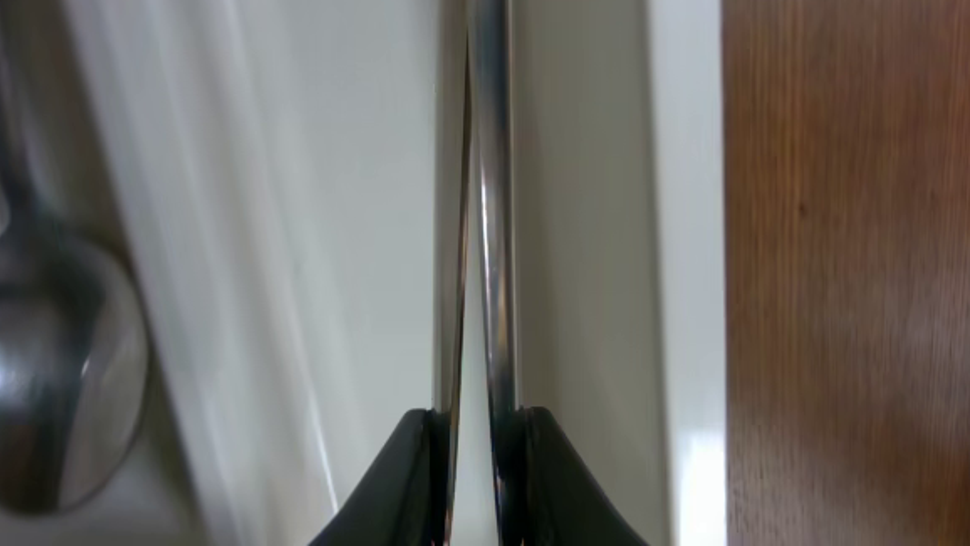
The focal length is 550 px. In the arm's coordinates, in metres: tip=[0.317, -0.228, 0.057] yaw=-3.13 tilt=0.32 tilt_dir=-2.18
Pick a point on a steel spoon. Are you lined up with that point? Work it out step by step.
Steel spoon: pixel (51, 358)
Spot straight below the gripper: (439, 317)
Gap right in the image ≈ -0.095 m
Gap up in the image ≈ -0.002 m
Image right, in the arm's axes = (cos(yaw), sin(yaw)) = (cos(-3.13), sin(-3.13)) = (-1.000, -0.012)
Image up, in the arm's axes = (-sin(yaw), cos(yaw)) = (0.012, -1.000)
Move = gap right × image right + gap up × image up = -0.095 × (-1.000, -0.012) + (-0.002) × (0.012, -1.000) = (0.095, 0.003) m
New position = tip + move = (0.317, -0.228) + (0.095, 0.003) = (0.412, -0.225) m
Length of the move = √(0.095² + 0.003²) = 0.095 m
Lined up (within 0.02 m)? 0.095 ≥ 0.02, so no
